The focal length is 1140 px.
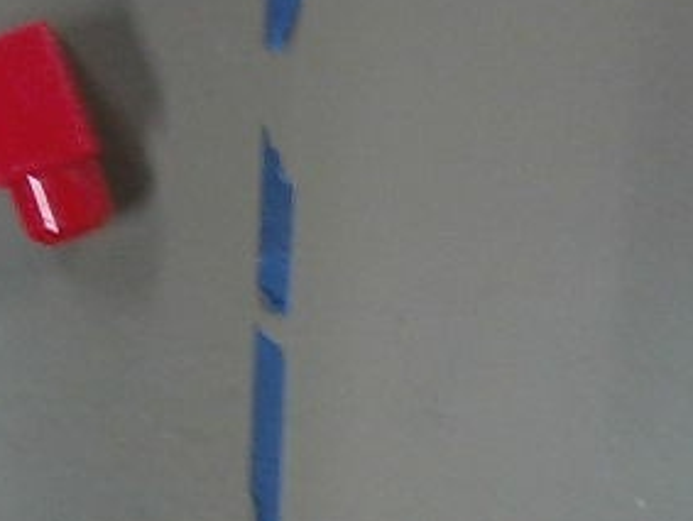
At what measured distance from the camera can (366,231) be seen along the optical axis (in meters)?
0.34

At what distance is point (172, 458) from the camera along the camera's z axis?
0.34 m

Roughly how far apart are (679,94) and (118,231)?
0.17m

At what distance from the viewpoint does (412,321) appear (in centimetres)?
34.9

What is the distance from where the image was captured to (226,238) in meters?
0.34

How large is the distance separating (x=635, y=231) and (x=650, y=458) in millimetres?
71

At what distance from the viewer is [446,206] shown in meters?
0.35

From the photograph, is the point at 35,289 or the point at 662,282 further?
the point at 662,282

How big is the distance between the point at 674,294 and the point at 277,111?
133 millimetres

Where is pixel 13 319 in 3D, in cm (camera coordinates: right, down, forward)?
(-10.0, 1.8, 33.5)

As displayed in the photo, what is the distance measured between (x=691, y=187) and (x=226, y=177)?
14.0cm

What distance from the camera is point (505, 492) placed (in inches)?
14.05

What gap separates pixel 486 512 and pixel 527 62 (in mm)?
138

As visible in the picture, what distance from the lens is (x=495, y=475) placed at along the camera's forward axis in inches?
14.01

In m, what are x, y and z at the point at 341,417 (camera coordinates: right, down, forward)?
(-0.002, 0.048, 0.349)

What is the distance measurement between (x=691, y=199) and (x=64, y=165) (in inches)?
7.37

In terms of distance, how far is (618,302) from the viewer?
35.6 centimetres

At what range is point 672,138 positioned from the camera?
1.160 ft

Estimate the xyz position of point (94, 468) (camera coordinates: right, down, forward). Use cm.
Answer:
(-7.7, 6.4, 34.1)
